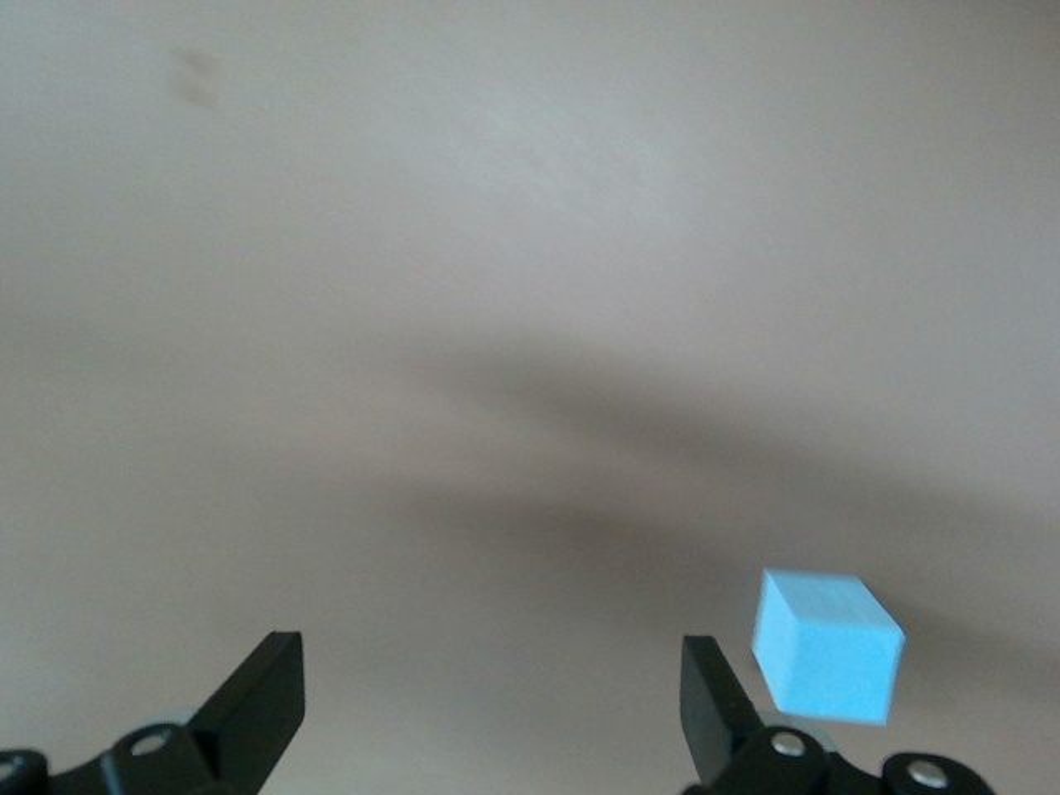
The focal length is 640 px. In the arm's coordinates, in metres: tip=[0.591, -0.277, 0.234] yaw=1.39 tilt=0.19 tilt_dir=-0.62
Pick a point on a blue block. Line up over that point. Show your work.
Blue block: at (825, 646)
Spot straight below the gripper: (550, 403)
Offset right in the image: about 0.157 m
Offset up in the image: about -0.122 m
Image right, in the arm's axes = (cos(yaw), sin(yaw)) = (cos(1.39), sin(1.39)) = (0.180, 0.984)
Image up, in the arm's axes = (-sin(yaw), cos(yaw)) = (-0.984, 0.180)
Move = offset right * image right + offset up * image up = 0.157 * (0.180, 0.984) + (-0.122) * (-0.984, 0.180) = (0.148, 0.133) m
Target = tip + move = (0.591, -0.277) + (0.148, 0.133) = (0.739, -0.144) m
Length of the move = sqrt(0.148^2 + 0.133^2) = 0.199 m
Already lined up (within 0.02 m)? 0.199 >= 0.02, so no
